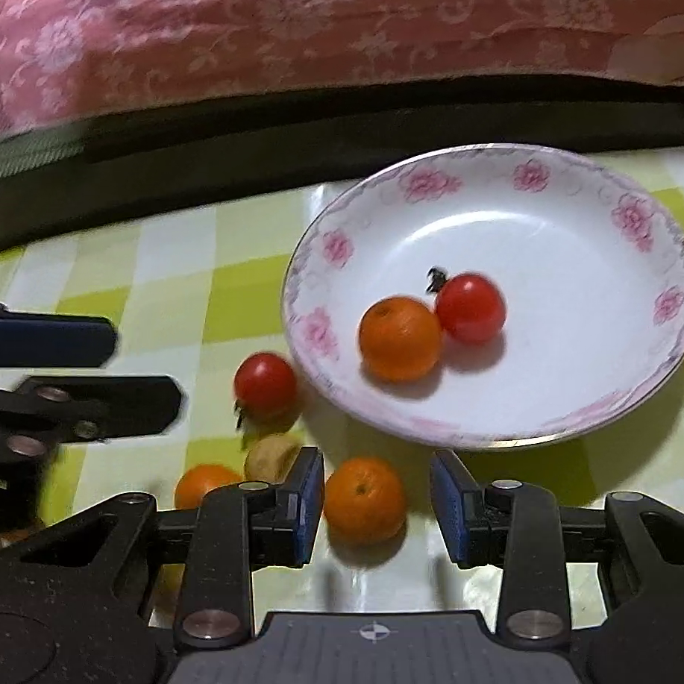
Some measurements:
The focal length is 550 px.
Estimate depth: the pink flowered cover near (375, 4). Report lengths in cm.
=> 27.8 centimetres
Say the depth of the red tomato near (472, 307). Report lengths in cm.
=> 22.5 centimetres
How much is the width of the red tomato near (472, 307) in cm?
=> 2.8 centimetres
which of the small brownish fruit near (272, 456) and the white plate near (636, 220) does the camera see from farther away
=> the white plate
